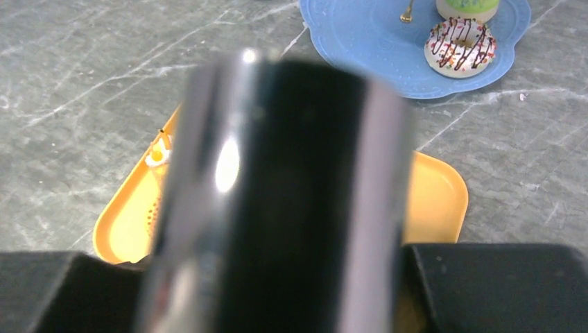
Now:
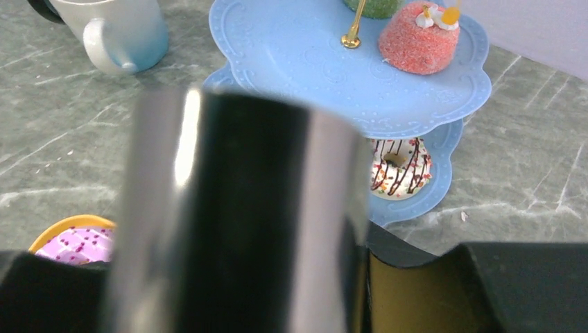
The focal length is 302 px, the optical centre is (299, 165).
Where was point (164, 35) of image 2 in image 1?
out of view
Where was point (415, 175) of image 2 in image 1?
[480, 52]
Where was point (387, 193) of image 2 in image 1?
[454, 67]
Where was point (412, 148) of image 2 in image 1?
[479, 32]
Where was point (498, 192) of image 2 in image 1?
[559, 80]
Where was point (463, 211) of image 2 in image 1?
[522, 93]
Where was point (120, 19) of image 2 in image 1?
out of view
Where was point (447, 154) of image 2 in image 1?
[511, 44]
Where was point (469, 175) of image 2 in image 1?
[532, 66]
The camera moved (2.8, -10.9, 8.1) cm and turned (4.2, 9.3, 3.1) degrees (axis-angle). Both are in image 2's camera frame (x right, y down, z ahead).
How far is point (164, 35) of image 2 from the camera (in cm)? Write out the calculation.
In image 1: out of view, so can't triangulate
Depth ≈ 33.5 cm
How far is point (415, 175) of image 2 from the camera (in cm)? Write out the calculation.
In image 1: (480, 52)
Lens distortion: small
With the camera's turn undone = (480, 52) rotated by (-4.2, -9.3, -3.1) degrees = (410, 77)
Disparity in y = 77 − 175 = -98 px
Pixels from centre = 77 − 165 = -88 px
Depth = (focal length × move down − pixels from centre × move ahead) / disparity = (302 × (-10.9) − (-88) × 8.1) / (-98) = (-3291.8 − (-712.8)) / (-98) = -2579 / (-98) = 26.3 cm
